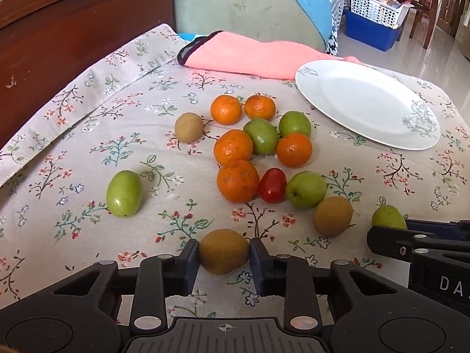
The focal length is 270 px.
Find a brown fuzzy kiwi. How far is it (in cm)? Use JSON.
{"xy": [223, 250], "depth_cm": 13.8}
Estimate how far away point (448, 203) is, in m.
0.20
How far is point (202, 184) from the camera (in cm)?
21.4
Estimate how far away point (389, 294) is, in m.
0.07
